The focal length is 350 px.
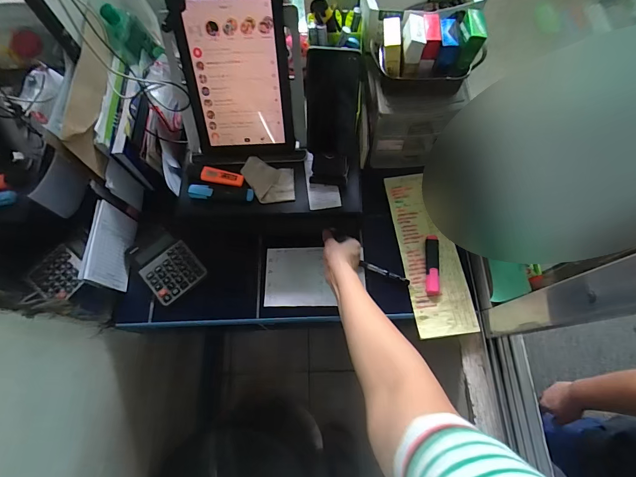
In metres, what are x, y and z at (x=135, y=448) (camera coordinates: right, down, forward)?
(-0.391, 0.451, 0.730)

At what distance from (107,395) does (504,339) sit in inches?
29.56

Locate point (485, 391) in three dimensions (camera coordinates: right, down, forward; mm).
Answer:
(300, 274, 607)

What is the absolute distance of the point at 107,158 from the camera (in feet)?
2.097

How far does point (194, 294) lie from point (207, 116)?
33.2 cm

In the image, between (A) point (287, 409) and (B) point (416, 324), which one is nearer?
(B) point (416, 324)

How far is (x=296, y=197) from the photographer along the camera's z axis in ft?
2.065

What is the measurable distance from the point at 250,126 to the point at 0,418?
1.806 ft

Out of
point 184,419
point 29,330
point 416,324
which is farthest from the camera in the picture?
point 184,419

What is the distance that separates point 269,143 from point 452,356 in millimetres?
527

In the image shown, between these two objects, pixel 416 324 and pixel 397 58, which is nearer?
pixel 397 58

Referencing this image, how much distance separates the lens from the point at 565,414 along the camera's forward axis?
0.763 metres

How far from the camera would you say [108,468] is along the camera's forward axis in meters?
0.639

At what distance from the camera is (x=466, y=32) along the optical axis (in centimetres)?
53.1

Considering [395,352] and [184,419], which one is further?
[184,419]

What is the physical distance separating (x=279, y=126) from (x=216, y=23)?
0.178 meters

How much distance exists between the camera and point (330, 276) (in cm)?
54.9

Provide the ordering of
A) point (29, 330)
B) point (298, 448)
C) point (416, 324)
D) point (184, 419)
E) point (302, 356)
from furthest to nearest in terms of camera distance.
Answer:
point (302, 356) > point (298, 448) > point (184, 419) > point (416, 324) > point (29, 330)

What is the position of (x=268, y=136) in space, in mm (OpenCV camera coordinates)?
(-89, -185, 637)

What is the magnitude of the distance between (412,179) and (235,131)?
1.230 feet

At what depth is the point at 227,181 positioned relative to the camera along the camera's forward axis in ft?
2.096

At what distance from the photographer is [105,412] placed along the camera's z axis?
0.633 meters

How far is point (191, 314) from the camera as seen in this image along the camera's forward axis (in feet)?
2.172
